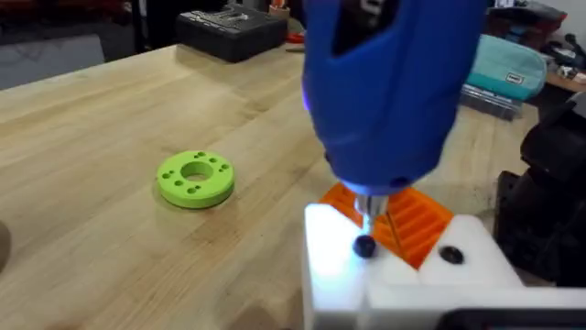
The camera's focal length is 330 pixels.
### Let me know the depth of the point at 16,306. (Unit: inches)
About 10.5 in

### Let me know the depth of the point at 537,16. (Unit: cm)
About 162.1 cm

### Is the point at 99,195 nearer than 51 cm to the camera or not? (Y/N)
Y

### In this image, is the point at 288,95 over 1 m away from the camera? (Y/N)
N

